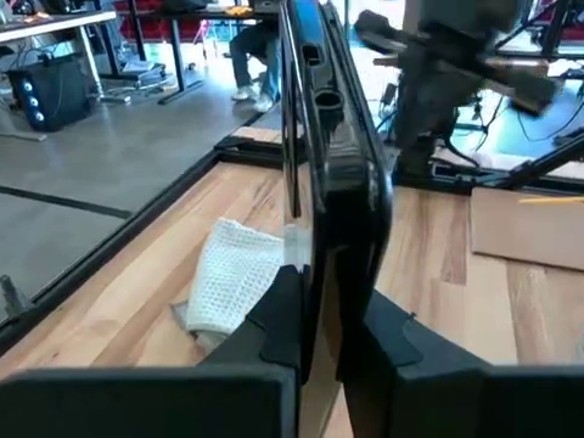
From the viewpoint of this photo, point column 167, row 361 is 1.3 feet away.
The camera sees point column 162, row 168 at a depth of 9.4 feet.
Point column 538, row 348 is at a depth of 1.3 feet.
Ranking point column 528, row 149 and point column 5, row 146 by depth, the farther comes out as point column 5, row 146.
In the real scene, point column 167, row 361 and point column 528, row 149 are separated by 9.1 feet, point to point.
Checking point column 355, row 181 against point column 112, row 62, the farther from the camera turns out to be point column 112, row 62.
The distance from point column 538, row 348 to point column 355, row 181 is 1.4 feet.
